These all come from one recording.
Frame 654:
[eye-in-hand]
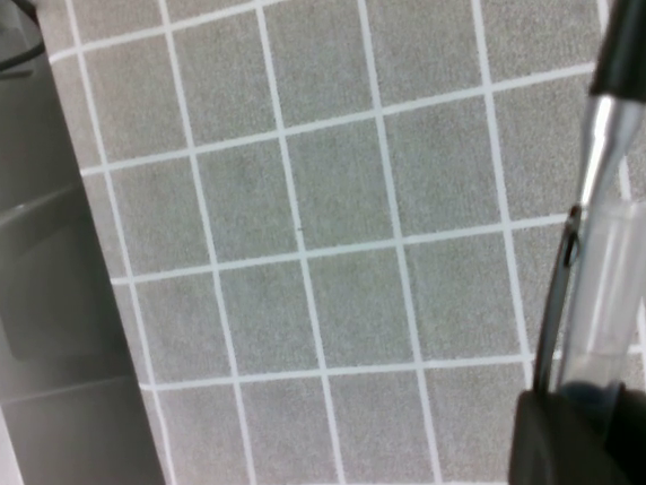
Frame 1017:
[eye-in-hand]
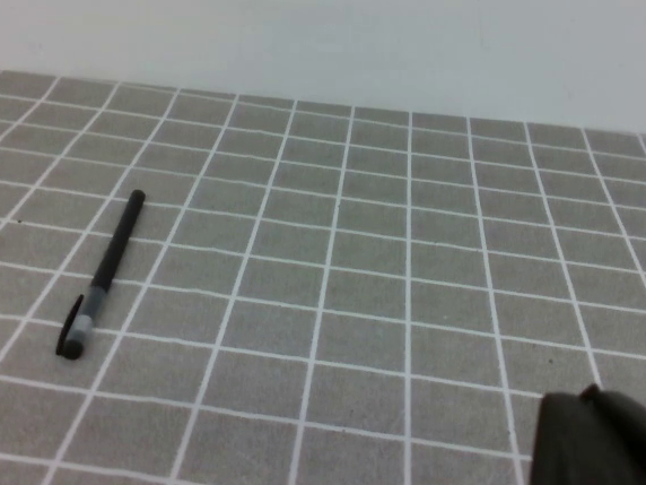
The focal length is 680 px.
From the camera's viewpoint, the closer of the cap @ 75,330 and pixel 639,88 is the cap @ 75,330.
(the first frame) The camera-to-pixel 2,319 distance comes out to 35.5 cm.
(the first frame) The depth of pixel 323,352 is 27.1 cm.
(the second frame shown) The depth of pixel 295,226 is 43.2 cm.
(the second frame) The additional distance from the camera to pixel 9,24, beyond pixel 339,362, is 19.9 cm.
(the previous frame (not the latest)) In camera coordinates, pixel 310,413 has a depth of 27.7 cm.
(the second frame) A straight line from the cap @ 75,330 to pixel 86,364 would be 1.8 cm long.
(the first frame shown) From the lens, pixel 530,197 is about 24.1 cm away.
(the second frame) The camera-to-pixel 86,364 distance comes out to 32.5 cm.
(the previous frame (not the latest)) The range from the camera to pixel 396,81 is 24.9 cm.
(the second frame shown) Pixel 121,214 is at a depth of 42.5 cm.
